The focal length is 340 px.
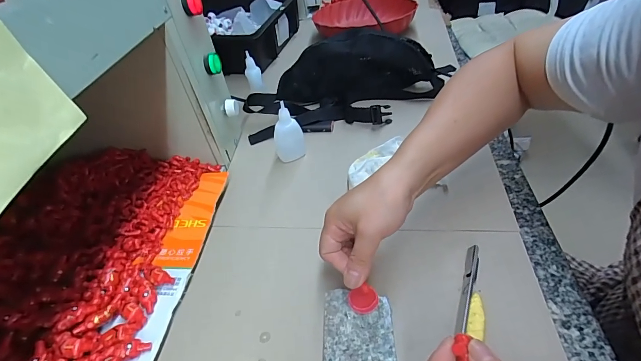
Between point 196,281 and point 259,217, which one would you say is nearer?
point 196,281

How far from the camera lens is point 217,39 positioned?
676 mm

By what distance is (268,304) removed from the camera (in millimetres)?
353

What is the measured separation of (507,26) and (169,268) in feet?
5.299

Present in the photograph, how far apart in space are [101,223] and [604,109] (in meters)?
0.540

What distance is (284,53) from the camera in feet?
2.779

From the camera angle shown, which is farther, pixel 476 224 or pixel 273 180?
pixel 273 180

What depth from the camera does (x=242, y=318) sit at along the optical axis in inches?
13.54

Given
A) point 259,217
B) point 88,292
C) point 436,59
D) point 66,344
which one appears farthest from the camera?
point 436,59

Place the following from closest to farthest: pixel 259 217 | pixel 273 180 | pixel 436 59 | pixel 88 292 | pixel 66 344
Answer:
pixel 66 344 < pixel 88 292 < pixel 259 217 < pixel 273 180 < pixel 436 59

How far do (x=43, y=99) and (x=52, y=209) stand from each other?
290 mm

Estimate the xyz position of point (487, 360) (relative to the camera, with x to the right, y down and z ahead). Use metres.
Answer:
(0.105, 0.114, 0.217)

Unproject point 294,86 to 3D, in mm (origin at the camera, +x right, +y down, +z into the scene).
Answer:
(-45, -165, 608)

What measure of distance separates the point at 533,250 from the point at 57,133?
1.424 feet

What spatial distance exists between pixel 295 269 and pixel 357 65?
37.0 centimetres

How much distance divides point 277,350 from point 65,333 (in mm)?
192

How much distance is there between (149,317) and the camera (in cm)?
34.1

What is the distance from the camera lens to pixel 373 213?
29.1 cm

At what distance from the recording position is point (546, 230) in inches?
14.79

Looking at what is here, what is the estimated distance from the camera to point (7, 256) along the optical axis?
39.4 cm

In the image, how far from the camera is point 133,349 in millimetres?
312

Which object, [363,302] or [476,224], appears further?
[476,224]

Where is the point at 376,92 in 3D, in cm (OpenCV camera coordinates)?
(10.2, -16.0, 62.8)
